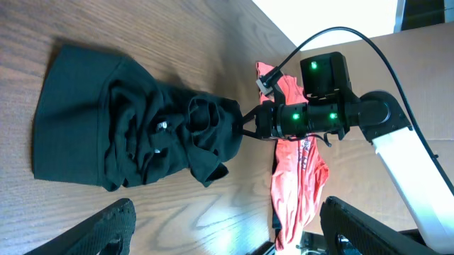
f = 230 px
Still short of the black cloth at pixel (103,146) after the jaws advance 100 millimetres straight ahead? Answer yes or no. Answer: yes
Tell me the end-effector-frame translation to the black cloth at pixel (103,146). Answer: Go 6.1 inches to the left, 2.8 inches down and 6.8 inches forward.
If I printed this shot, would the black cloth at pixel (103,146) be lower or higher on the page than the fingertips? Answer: In the shot, the black cloth at pixel (103,146) appears higher than the fingertips.
